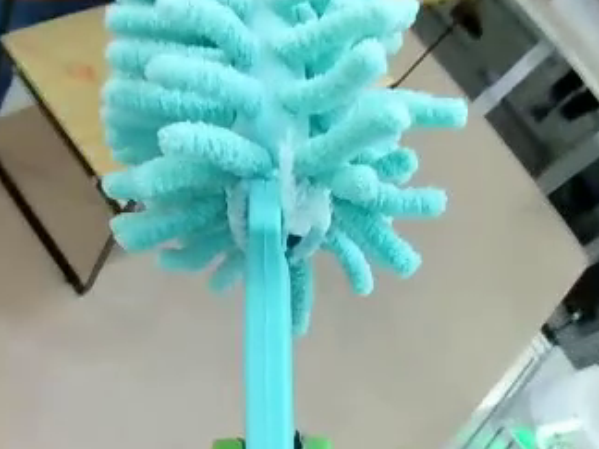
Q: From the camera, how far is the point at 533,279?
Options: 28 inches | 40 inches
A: 40 inches
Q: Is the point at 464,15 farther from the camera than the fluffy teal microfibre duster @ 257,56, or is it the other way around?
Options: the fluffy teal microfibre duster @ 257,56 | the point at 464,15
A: the point at 464,15
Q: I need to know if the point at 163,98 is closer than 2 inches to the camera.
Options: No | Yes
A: No
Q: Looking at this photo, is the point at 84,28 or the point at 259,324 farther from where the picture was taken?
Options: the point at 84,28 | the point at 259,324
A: the point at 84,28
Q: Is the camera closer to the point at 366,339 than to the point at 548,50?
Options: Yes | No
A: Yes
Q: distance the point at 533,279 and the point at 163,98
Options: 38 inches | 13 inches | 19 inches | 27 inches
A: 38 inches
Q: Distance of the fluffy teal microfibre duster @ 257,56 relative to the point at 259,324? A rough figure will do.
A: 2 inches.
